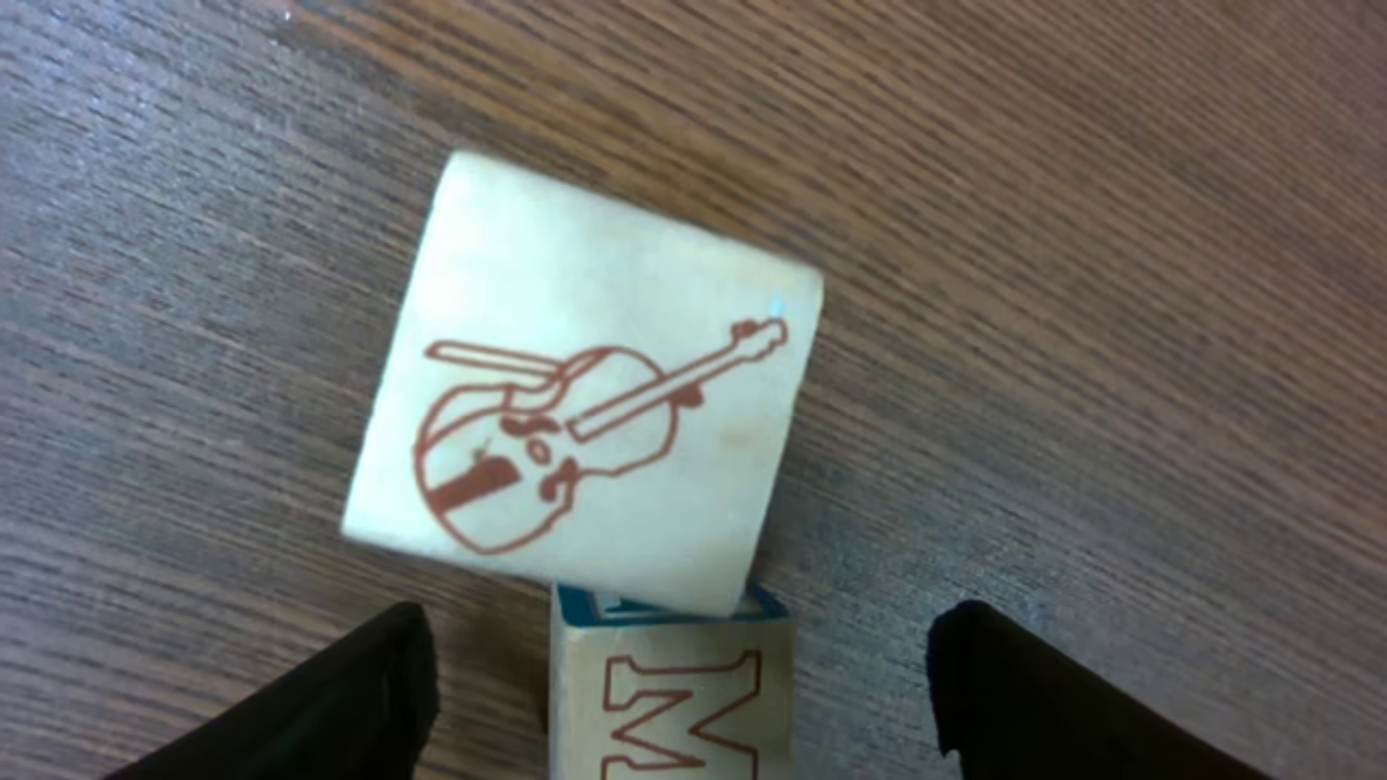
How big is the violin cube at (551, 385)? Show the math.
Real size ≈ 3.0 cm
Edges: (394, 340), (781, 451)
Size in pixels = sqrt((781 - 394)^2 + (451 - 340)^2) = 403 px
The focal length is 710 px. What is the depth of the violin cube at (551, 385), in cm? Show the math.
Depth = focal length * real size / size in pixels = 710 * 3.0 / 403 = 5.3 cm
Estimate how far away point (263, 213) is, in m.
0.101
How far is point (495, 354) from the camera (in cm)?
5.0
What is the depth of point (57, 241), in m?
0.095
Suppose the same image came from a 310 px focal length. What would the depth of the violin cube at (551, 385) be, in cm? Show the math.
Depth = focal length * real size / size in pixels = 310 * 3.0 / 403 = 2.3 cm
